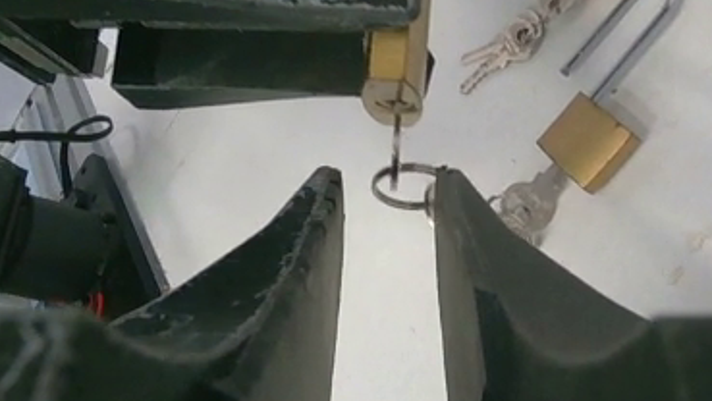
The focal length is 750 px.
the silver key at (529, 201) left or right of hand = Right
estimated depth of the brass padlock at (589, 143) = 26.6cm
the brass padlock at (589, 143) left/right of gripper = Right
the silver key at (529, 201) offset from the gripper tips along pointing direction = 6.6cm
